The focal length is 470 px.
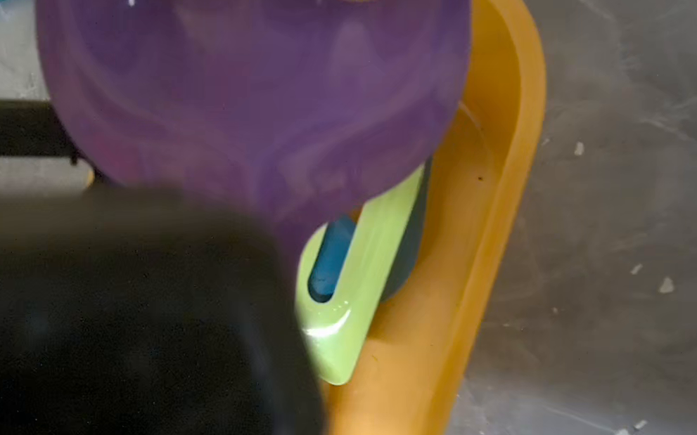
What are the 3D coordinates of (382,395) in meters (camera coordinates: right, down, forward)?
(0.014, 0.071, 0.201)

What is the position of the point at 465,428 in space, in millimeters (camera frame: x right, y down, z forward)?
(45, 79, 192)

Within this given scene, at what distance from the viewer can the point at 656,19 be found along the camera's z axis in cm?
20.5

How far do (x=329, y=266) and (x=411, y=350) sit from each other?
5.1cm

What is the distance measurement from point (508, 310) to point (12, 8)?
0.391 meters

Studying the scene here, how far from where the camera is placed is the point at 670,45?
0.202 metres

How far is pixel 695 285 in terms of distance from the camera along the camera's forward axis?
0.183 meters

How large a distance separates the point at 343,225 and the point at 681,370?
0.390ft

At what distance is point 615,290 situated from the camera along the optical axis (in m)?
0.190

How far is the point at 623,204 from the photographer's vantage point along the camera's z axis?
0.638ft

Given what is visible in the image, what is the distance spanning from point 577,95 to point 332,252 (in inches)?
4.12

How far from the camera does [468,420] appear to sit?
0.632 feet

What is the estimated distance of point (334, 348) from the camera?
0.585ft

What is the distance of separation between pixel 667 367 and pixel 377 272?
0.099 metres

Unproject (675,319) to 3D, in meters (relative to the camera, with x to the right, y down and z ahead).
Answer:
(0.105, 0.034, 0.183)

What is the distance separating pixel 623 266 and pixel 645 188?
26 millimetres

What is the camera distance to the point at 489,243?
14.0cm

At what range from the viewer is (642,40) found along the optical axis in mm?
205
